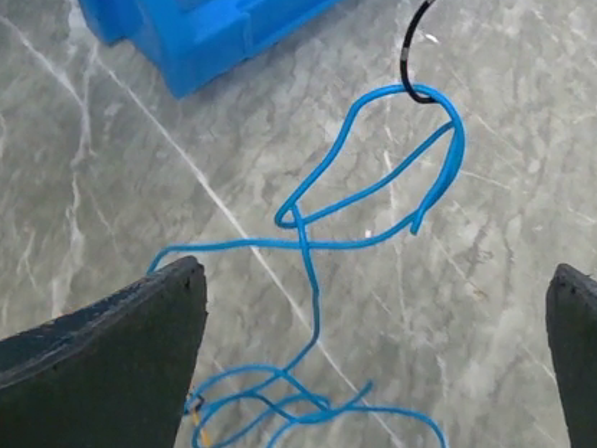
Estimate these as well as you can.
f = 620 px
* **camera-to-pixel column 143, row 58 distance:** 33 cm
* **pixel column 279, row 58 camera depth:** 33 cm
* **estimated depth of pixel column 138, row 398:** 12 cm
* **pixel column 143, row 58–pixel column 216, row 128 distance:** 5 cm
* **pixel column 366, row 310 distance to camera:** 28 cm
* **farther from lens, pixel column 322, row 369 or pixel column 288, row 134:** Pixel column 288, row 134
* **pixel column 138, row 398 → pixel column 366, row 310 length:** 18 cm
